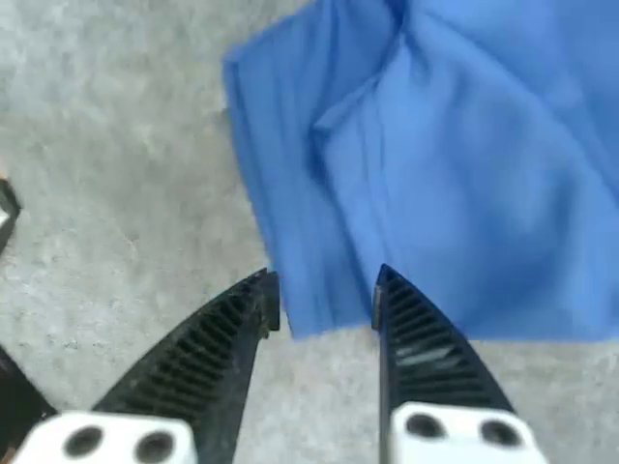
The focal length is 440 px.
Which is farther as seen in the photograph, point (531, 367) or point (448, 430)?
point (531, 367)

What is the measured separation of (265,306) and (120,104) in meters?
0.08

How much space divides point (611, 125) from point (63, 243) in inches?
7.75

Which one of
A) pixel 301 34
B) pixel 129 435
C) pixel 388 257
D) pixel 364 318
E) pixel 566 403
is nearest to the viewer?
pixel 129 435

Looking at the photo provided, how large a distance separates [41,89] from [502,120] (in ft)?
0.48

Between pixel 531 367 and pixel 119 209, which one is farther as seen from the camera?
pixel 531 367

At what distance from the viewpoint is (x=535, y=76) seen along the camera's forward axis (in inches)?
5.25

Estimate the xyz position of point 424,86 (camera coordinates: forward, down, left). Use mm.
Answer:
(135, -43, -37)

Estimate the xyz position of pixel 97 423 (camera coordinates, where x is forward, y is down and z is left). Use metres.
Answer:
(0.075, 0.033, 0.035)

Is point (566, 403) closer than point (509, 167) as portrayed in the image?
No

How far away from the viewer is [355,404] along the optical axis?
207 mm

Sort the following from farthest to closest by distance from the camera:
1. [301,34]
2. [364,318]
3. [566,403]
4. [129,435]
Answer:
[566,403]
[364,318]
[301,34]
[129,435]

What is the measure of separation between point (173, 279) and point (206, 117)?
0.07 m

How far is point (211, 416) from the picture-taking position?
0.08 m

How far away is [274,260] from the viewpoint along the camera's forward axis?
0.17m

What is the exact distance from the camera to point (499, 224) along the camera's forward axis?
0.492 feet

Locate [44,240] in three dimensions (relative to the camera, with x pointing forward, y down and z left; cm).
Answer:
(17.1, 0.5, 10.1)

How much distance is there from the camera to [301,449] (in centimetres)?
22.9

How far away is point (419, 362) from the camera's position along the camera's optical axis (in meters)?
0.09

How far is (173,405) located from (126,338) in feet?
0.41

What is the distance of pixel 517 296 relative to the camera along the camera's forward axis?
6.36 inches

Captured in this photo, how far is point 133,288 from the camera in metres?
0.18

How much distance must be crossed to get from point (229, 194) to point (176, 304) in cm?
5.7
